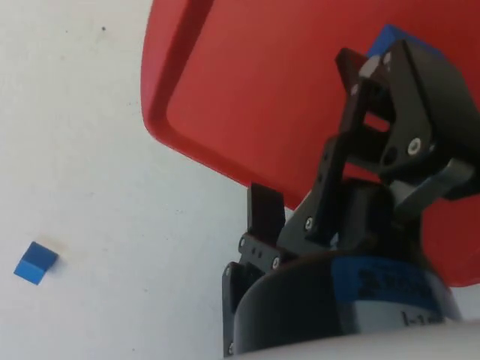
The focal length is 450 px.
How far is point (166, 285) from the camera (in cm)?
51.9
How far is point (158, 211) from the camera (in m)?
0.460
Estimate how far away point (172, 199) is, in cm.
45.0
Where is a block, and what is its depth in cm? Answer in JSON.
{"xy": [39, 258], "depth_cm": 50.7}
